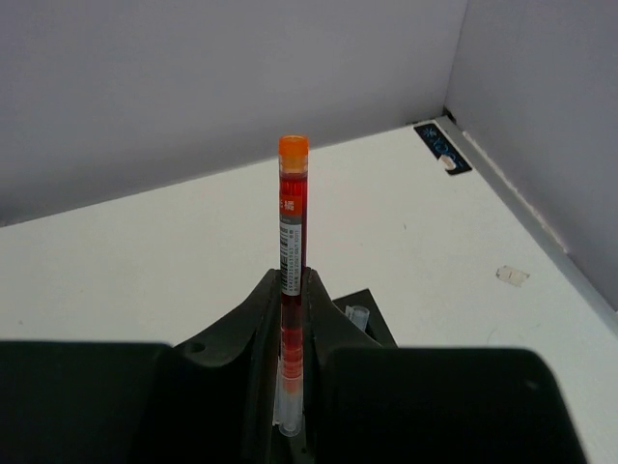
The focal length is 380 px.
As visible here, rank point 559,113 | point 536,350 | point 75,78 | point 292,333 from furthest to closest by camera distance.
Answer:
1. point 75,78
2. point 559,113
3. point 536,350
4. point 292,333

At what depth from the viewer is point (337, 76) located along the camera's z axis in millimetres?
518

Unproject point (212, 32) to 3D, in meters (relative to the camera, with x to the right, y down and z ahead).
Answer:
(-0.111, -0.236, 0.431)

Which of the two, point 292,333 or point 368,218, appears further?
point 368,218

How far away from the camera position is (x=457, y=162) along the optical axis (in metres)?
0.510

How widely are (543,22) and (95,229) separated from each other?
56.3cm

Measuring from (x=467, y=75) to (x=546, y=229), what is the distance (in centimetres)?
24.0

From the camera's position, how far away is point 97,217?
1.603 feet

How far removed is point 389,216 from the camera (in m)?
0.460

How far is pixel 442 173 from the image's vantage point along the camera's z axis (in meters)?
0.498

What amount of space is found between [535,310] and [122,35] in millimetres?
523

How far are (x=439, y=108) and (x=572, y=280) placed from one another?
33.9 cm

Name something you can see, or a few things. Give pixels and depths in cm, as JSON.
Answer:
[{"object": "red pen", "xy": [293, 203], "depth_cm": 12.5}]

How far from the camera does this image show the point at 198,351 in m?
0.071

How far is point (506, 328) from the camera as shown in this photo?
36.6 cm

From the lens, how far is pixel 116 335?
384mm

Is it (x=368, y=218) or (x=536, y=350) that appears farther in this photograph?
(x=368, y=218)

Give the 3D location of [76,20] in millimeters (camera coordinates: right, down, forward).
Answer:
(-241, -225, 388)
